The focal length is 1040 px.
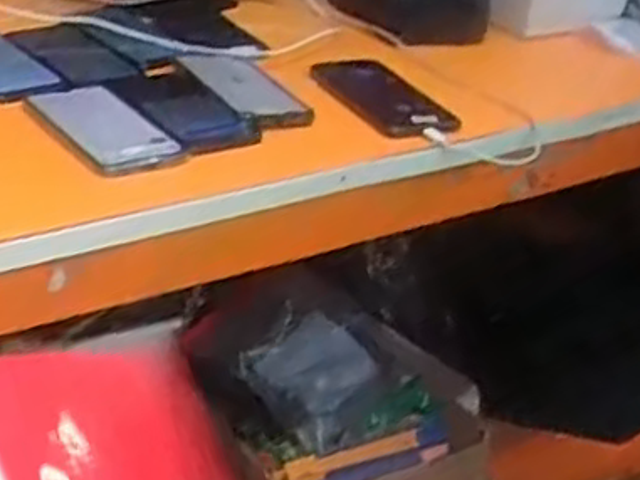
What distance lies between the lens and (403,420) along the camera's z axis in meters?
1.261

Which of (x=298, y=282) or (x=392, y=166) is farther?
(x=298, y=282)

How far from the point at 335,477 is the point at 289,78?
0.455 metres

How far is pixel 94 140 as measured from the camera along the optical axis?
2.764 feet

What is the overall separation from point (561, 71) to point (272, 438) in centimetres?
57.5

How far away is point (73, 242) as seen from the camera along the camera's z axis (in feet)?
2.159

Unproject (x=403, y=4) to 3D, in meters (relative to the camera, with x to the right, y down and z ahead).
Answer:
(0.097, -0.273, 1.210)

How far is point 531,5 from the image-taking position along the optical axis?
1.227 meters

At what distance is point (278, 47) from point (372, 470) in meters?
0.484

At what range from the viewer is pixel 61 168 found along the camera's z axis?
0.813m

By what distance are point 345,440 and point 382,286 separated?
459 millimetres

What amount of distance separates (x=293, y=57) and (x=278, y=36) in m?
0.069

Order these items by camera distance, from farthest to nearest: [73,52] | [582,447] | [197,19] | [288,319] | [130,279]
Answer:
[582,447]
[288,319]
[197,19]
[73,52]
[130,279]

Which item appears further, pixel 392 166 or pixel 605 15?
pixel 605 15

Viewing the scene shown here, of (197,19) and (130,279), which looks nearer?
(130,279)

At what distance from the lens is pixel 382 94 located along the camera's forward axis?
0.991 metres

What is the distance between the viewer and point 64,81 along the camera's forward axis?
0.969 meters

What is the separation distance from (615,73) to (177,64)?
1.926ft

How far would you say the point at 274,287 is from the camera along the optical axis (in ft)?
4.302

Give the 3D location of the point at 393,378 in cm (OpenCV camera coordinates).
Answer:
(9.2, 17.2, 129.9)

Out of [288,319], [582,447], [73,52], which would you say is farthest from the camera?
[582,447]

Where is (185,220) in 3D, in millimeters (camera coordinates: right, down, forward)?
(-87, -13, 676)

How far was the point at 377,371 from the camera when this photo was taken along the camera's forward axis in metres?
1.300
